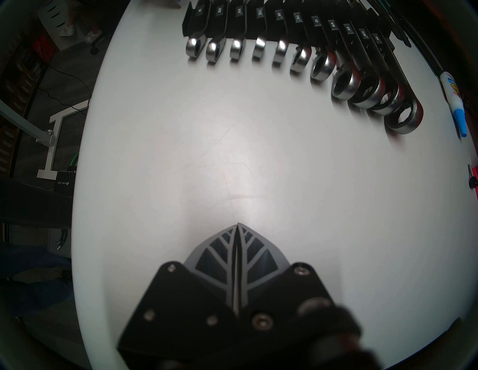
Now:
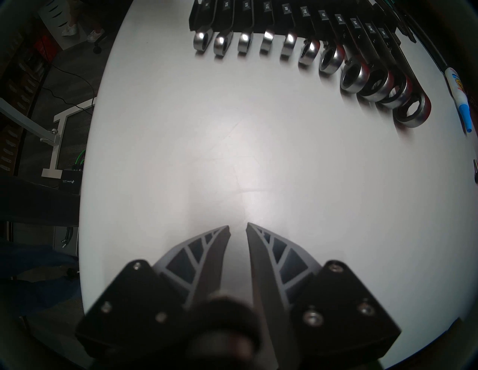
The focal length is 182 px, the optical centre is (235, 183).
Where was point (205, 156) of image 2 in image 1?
[196, 163]
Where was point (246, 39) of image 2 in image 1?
[238, 45]
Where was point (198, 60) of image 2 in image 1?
[190, 66]
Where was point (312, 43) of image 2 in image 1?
[304, 50]
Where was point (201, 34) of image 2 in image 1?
[193, 40]
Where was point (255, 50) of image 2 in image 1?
[247, 56]
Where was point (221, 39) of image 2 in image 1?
[213, 45]
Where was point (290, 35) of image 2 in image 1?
[282, 42]
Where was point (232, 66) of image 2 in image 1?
[224, 73]
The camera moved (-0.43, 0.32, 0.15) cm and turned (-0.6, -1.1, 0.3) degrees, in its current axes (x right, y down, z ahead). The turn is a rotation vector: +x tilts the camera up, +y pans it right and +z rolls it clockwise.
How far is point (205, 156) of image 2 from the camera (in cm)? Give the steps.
Match in image 1: (196, 163)
Lens distortion: small
Corrected for the turn = (196, 163) rotated by (0.6, 1.1, -0.3) degrees = (199, 161)
Disparity in x = 199 - 205 = -6 px, too small to triangulate
Depth ≈ 12.8 cm
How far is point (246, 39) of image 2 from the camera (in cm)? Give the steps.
Match in image 1: (238, 45)
Lens distortion: too large to triangulate
Depth ≈ 13.9 cm
